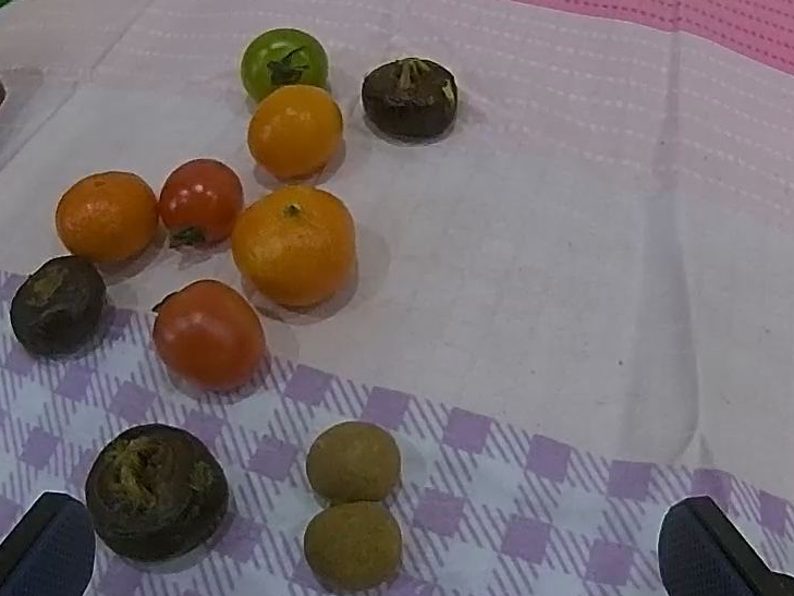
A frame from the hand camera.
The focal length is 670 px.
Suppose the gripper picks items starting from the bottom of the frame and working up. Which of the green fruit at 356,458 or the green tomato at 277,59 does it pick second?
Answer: the green tomato
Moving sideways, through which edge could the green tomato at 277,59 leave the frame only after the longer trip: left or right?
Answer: right
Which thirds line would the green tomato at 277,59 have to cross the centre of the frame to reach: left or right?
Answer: right
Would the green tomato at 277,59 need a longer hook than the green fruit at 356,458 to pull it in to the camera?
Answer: yes
